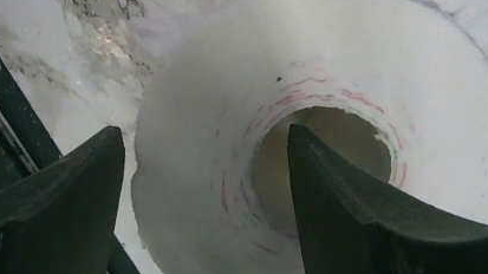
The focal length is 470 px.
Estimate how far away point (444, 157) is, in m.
0.127
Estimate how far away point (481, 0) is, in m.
0.238
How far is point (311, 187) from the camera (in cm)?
10.6
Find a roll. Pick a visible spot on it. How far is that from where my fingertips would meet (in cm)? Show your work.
Where the fingertips would meet: at (203, 135), depth ≈ 14.9 cm
Roll: at (329, 53), depth ≈ 12.5 cm
Ahead = object depth - fingertip depth = 12.5 - 14.9 = -2.4 cm
Right of the fingertips ≈ 3.5 cm
Down from the fingertips ≈ -2.5 cm
Total distance = √(ahead² + right² + down²) = √((-2.4)² + 3.5² + (-2.5)²) = 4.9 cm
